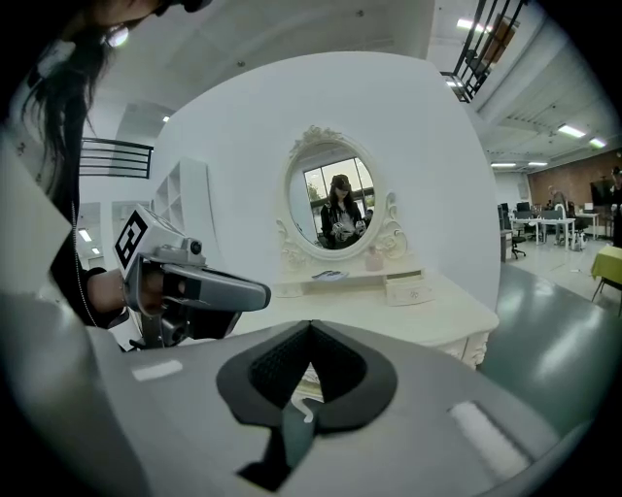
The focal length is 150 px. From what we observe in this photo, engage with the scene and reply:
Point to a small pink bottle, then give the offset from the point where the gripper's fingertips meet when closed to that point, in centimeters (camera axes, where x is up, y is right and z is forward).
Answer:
(374, 259), offset (0.2, 27.3, 48.2)

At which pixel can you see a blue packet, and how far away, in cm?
(329, 275), 64.9 cm

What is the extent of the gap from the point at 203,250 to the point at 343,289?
1.08 metres

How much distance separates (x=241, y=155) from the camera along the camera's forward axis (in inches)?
35.08

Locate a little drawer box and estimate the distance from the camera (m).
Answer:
(405, 290), 0.422 m

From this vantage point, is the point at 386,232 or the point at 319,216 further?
the point at 319,216

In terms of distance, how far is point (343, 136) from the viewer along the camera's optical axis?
0.62 metres

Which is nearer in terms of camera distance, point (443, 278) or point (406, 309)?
point (406, 309)

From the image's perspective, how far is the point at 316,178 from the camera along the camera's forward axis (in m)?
0.74

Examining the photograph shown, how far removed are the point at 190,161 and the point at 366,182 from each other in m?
1.37

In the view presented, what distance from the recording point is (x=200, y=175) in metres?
1.02

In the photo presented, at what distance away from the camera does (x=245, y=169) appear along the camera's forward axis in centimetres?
88.9

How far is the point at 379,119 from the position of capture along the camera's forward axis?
54.8cm

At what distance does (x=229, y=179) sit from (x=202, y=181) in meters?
0.34

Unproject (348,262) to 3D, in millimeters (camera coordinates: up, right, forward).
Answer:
(-75, 184, 712)

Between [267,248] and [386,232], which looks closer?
[386,232]

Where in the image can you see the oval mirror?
(337, 203)

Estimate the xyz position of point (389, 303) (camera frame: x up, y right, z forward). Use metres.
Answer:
(-0.191, 0.266, 0.450)

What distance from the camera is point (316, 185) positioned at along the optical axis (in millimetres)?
746

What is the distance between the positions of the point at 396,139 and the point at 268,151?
71.0cm

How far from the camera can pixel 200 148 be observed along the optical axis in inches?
42.81
